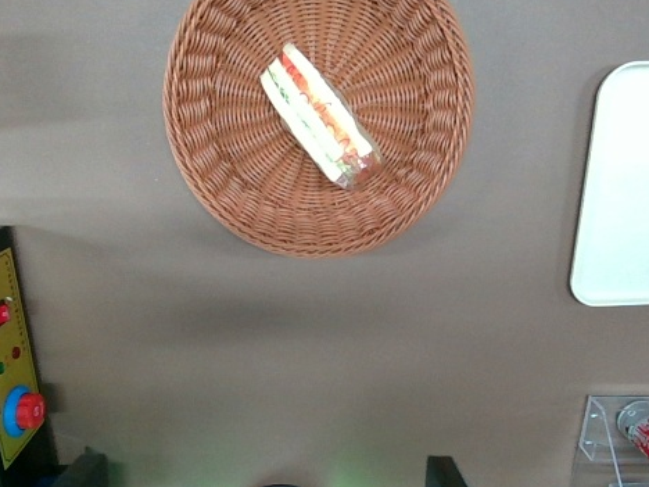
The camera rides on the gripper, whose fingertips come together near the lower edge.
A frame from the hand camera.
How much do the fingers need to go left or right to get in line with the round reddish-brown wicker basket at (229, 174) in cm? left 7.2cm
What's the approach-axis offset to the triangular white-bread sandwich at (316, 115) from the fingertips in cm? approx. 33.8cm
How far should the end effector advance along its axis to be level with the round reddish-brown wicker basket at (229, 174) in cm? approx. 42.7cm
